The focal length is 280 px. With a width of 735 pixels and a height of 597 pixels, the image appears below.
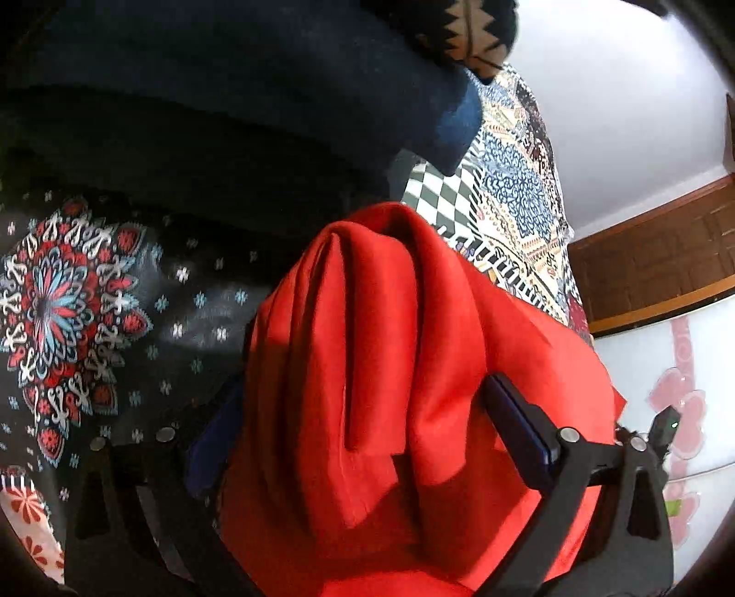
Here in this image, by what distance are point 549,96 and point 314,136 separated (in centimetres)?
152.5

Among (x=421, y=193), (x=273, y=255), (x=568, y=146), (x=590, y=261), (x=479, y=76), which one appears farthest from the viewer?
(x=590, y=261)

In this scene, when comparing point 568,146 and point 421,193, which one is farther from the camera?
point 568,146

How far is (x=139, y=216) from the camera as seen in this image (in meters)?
0.083

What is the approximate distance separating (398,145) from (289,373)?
7.5 centimetres

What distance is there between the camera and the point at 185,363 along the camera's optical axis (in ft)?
0.332

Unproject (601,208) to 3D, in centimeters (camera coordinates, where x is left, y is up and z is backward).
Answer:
(-166.1, 63.8, -140.8)

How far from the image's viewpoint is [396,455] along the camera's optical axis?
2.88 inches

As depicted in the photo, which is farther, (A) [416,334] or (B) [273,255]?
(B) [273,255]

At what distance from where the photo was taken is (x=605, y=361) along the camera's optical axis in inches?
34.85

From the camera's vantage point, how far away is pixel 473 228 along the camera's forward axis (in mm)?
176

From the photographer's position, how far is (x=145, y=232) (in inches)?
3.41

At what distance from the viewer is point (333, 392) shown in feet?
0.233

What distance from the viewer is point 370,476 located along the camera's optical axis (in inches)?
2.68

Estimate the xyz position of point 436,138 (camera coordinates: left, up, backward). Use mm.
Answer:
(-21, 48, -74)

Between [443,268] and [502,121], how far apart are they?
0.431 metres

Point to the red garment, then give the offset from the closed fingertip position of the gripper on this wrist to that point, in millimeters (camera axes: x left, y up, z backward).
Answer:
(368, 345), offset (0, 23, 58)

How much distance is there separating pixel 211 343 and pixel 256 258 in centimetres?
4.6
